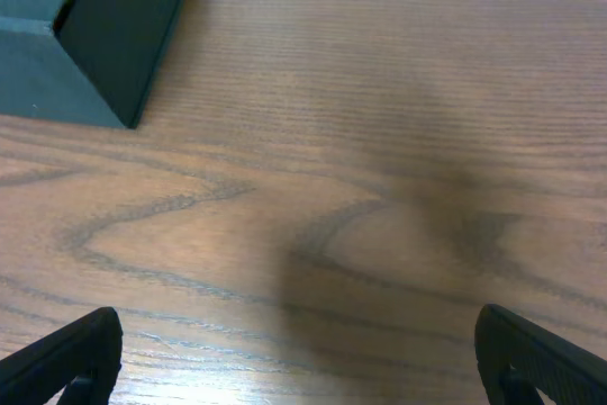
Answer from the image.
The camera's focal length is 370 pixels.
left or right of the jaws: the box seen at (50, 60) Left.
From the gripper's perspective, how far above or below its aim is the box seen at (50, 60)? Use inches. 2.4 inches up.
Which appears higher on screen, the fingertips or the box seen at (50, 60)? The box seen at (50, 60).
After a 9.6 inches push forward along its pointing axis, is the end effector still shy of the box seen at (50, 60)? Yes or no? No.
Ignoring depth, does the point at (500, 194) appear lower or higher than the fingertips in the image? Higher.
